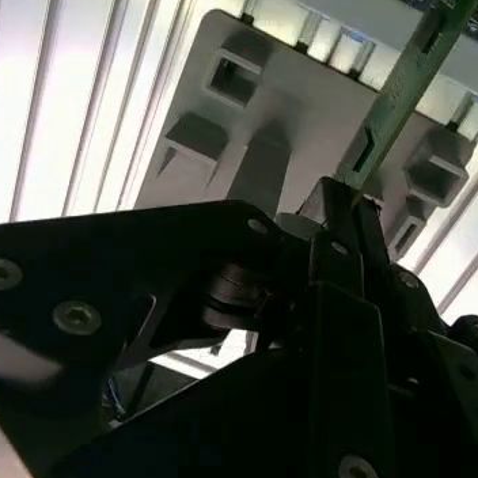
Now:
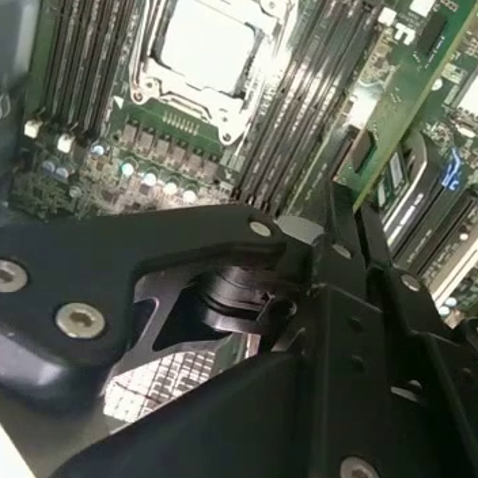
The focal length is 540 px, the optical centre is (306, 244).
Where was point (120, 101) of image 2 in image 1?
out of view
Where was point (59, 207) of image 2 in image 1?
out of view
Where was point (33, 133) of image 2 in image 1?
out of view
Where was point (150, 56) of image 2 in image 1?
out of view
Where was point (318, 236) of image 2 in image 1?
moved
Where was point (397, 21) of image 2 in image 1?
out of view
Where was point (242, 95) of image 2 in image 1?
out of view
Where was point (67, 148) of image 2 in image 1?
out of view
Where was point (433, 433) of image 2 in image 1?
on the gripper
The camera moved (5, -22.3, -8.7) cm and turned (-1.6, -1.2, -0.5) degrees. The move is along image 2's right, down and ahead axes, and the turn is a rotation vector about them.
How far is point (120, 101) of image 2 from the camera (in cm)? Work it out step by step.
Match in image 1: out of view, so can't triangulate
Depth ~ 31.9 cm
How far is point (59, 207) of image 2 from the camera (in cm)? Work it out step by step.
Match in image 1: out of view, so can't triangulate
Depth ~ 36.4 cm
